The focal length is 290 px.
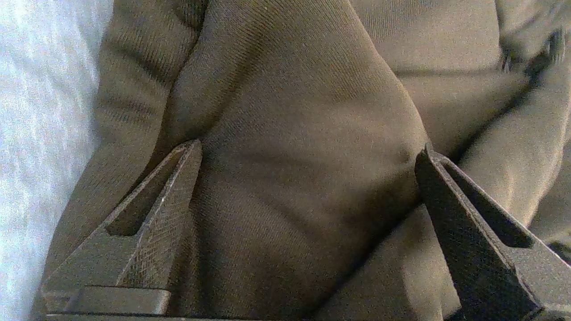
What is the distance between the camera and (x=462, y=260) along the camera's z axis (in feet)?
0.217

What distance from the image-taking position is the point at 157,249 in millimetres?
63

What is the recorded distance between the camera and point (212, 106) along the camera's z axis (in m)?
0.084

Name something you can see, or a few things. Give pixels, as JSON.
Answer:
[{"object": "garment", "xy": [290, 112]}]

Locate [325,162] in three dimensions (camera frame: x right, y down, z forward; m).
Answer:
(0.012, -0.001, 0.089)

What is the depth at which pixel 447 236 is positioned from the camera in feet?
0.238

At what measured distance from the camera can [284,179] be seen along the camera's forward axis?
90 mm

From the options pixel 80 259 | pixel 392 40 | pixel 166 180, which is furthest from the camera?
pixel 392 40

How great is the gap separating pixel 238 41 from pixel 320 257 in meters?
0.080

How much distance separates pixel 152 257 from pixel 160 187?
1.7cm

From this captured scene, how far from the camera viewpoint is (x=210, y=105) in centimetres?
8.4

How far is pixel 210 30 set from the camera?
103 mm

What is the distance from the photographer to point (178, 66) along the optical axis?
0.346 ft

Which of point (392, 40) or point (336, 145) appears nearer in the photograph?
point (336, 145)

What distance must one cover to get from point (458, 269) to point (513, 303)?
1.7cm

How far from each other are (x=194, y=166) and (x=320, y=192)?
3.9 centimetres

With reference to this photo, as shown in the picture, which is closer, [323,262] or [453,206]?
[453,206]

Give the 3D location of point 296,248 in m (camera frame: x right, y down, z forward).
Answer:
(0.003, 0.027, 0.092)
